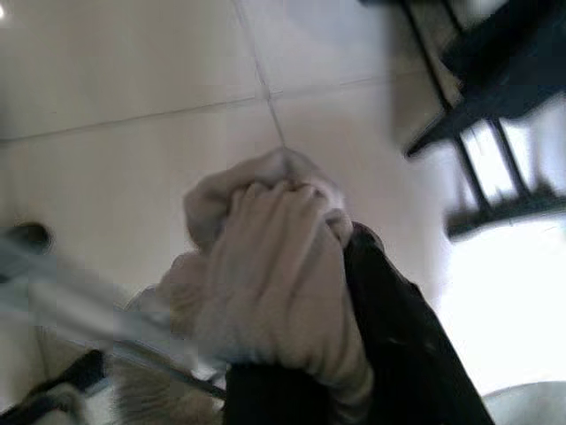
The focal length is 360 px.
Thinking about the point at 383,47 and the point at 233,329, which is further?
the point at 383,47

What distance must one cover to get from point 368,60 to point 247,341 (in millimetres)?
1045

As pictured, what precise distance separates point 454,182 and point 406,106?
0.821 feet

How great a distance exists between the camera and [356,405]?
62mm

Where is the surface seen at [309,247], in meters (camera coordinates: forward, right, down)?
(0.071, 0.005, 0.008)

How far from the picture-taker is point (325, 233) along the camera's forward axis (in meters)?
0.073

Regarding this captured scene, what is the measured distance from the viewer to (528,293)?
0.983 m

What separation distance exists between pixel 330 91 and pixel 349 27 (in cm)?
21.5

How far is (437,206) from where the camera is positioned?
95.1 centimetres

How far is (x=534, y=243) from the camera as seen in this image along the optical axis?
101.9 cm

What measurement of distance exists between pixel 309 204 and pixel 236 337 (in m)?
0.030

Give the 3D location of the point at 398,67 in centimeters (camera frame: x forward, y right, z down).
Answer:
(100.3, 32.8, -39.7)

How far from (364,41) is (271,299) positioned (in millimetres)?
1071

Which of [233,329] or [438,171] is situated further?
[438,171]

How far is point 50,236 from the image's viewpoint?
0.693 m

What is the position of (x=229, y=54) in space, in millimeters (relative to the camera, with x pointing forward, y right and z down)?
(898, -138, -389)

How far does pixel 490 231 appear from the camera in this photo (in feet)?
3.233

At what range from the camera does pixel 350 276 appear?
7.0cm

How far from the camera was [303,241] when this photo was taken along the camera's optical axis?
7.1 cm

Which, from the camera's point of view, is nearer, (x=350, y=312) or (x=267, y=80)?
(x=350, y=312)

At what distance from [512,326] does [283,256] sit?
1.124 m
